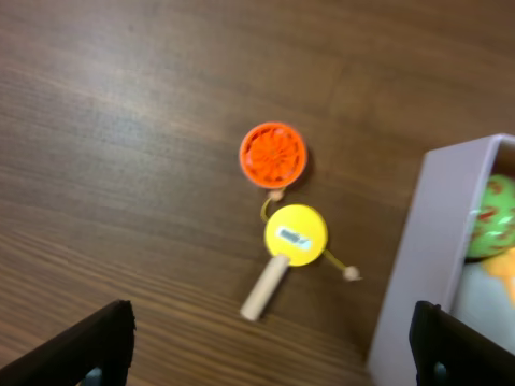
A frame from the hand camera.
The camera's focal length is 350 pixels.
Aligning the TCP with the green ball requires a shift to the right.
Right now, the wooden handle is 18.9 centimetres from the gripper tips.
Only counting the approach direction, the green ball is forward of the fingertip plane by 13.1 centimetres.
